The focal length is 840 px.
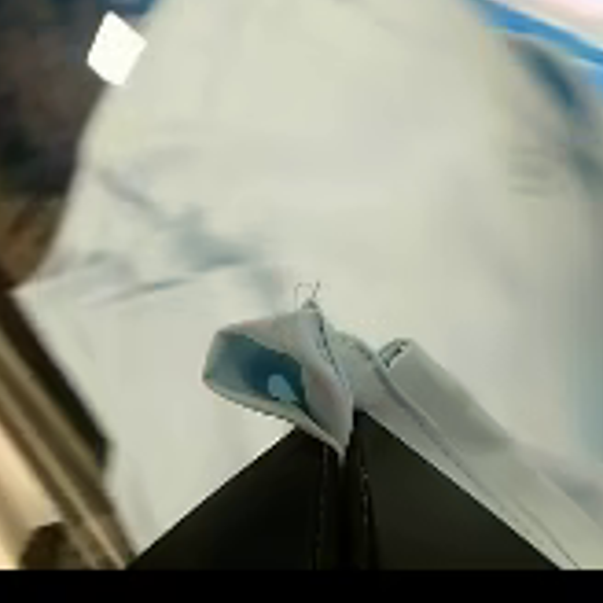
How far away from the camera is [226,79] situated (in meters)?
0.362

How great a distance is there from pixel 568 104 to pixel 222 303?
165mm

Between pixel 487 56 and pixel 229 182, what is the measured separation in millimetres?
120

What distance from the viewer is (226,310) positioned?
37.0 cm

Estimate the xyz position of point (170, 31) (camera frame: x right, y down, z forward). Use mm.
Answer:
(-58, -121, 376)

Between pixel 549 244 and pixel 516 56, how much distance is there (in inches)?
2.59

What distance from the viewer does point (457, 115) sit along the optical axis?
308mm

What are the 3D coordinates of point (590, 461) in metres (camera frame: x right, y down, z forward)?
(0.096, 0.053, 0.283)

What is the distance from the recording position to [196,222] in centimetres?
37.5

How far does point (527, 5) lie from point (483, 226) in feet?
0.248

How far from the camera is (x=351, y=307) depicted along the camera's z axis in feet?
1.097

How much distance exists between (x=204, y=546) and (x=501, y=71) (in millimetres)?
237

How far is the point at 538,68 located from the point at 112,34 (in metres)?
0.207

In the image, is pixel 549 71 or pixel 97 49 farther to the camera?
pixel 97 49

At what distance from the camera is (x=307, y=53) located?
342 mm

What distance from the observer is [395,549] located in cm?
11.2

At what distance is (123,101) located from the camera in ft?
1.296

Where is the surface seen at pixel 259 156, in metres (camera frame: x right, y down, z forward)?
(-0.018, -0.061, 0.355)

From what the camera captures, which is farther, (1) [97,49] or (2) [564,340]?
(1) [97,49]

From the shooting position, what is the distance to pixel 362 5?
32.7 cm
